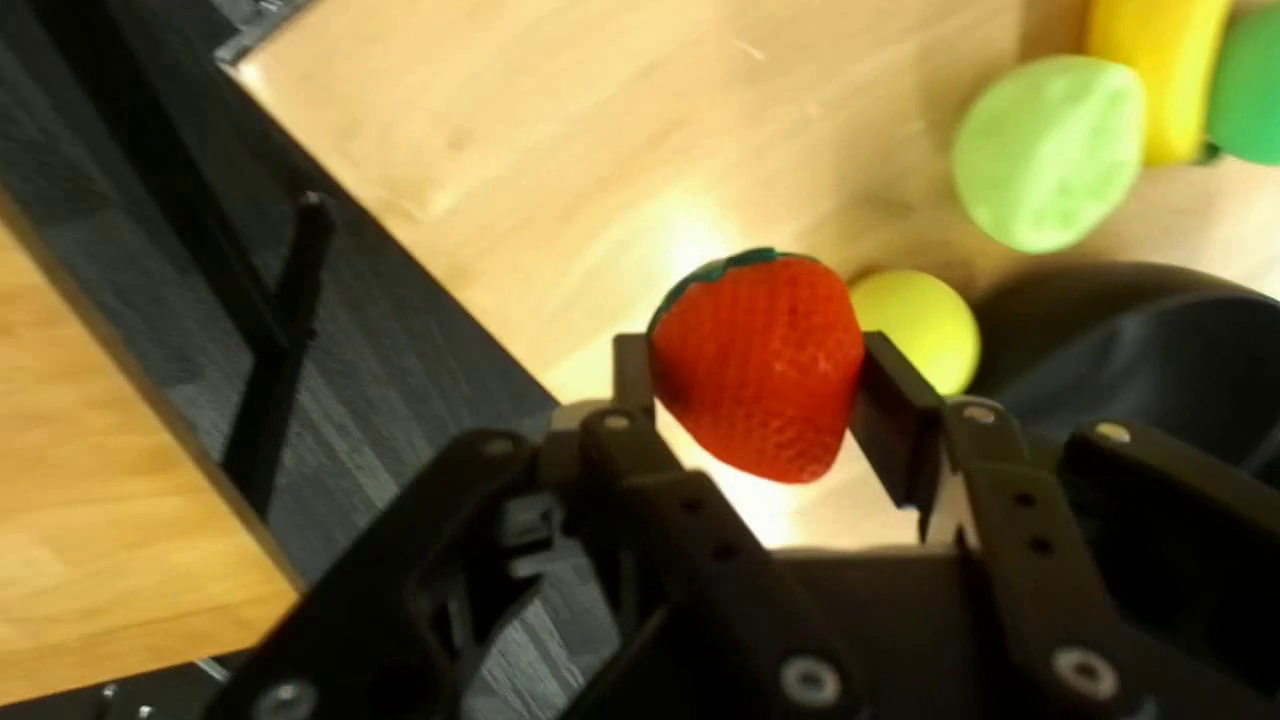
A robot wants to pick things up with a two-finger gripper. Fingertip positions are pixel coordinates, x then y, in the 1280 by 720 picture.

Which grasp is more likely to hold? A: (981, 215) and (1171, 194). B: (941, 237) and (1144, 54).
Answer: B

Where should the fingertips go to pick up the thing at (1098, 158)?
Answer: [[952, 241], [1123, 28]]

